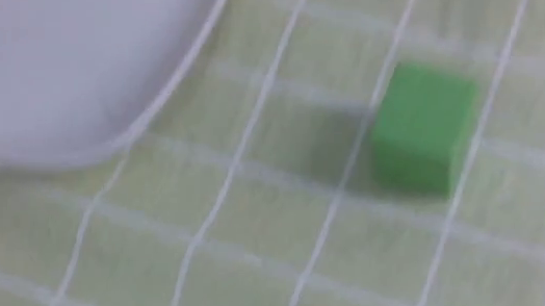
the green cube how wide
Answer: 38 mm.
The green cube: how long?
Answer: 55 mm.
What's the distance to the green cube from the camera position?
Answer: 368 mm.
